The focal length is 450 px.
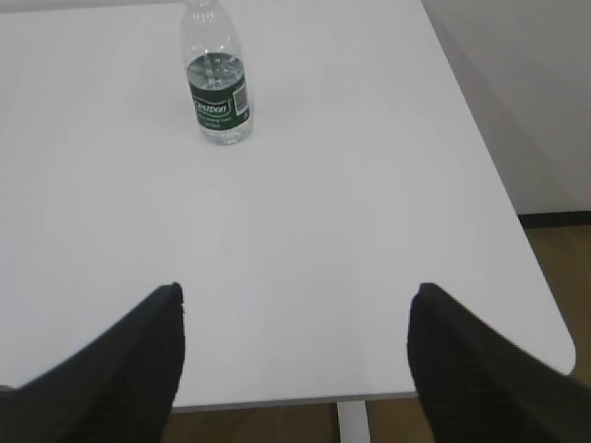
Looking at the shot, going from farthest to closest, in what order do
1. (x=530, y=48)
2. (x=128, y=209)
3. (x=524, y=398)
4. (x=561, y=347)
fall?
(x=530, y=48) > (x=128, y=209) > (x=561, y=347) > (x=524, y=398)

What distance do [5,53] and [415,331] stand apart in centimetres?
67.4

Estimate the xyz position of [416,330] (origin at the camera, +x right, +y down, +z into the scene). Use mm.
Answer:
(29, 31, 112)

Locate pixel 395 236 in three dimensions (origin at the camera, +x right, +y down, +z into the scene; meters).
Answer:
(0.088, 0.029, 0.407)

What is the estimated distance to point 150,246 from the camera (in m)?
0.407

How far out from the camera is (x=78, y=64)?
579 millimetres

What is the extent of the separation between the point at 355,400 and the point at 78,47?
0.550 metres

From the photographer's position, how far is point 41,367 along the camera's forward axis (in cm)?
34.2

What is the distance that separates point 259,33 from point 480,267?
0.419 metres

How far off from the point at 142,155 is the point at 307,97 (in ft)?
0.648

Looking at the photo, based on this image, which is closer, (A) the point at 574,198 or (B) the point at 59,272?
(B) the point at 59,272

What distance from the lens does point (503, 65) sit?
0.817 m

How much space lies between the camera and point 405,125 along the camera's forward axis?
1.628 ft

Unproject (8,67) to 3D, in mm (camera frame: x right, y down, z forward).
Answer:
(-365, -173, 577)

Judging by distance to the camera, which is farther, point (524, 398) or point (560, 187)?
point (560, 187)

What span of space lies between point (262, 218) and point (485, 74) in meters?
0.610

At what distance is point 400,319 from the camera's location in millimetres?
358

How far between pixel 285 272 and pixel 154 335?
0.293 metres

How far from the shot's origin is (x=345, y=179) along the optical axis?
0.451 meters

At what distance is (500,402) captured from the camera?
0.075 meters

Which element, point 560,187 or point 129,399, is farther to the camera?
point 560,187

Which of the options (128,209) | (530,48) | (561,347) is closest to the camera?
(561,347)

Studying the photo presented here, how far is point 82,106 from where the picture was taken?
1.736 ft
